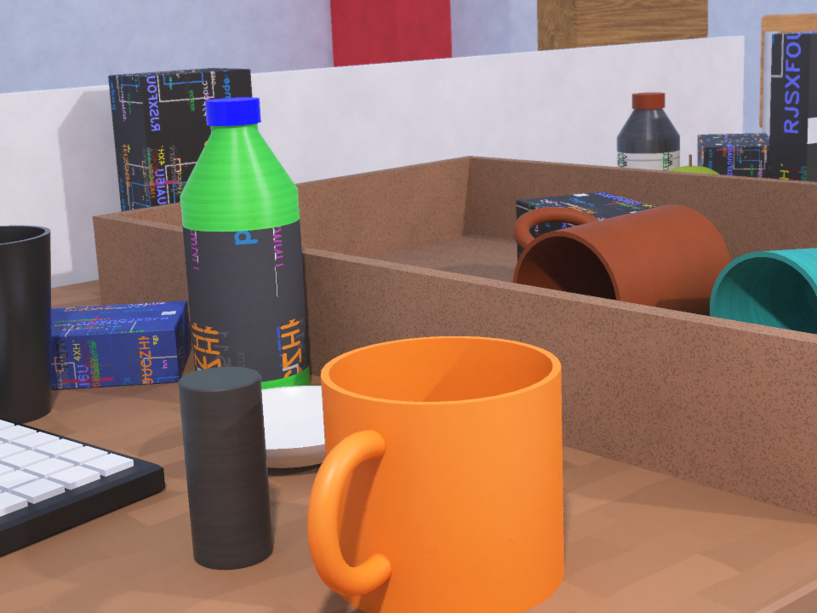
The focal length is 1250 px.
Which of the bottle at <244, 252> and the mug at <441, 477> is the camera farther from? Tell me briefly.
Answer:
Farther: the bottle
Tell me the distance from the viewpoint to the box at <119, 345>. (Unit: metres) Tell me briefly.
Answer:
The depth is 0.749 meters.
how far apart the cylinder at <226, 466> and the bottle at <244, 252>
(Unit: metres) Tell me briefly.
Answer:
0.213 meters
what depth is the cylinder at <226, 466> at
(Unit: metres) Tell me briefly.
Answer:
Roughly 0.489 meters.
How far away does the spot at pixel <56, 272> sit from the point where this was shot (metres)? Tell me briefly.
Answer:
Somewhere near 1.056 meters.
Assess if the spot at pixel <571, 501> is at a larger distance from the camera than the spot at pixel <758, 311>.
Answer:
no
